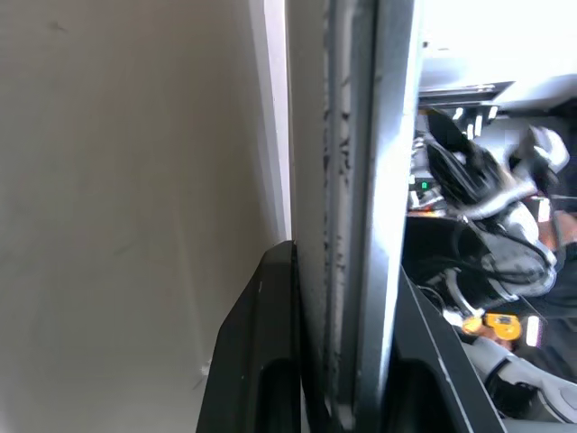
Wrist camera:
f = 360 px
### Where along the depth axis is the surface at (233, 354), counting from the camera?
approximately 0.061 meters

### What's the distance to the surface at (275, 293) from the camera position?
approximately 0.068 meters

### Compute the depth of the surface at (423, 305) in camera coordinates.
approximately 0.071 meters

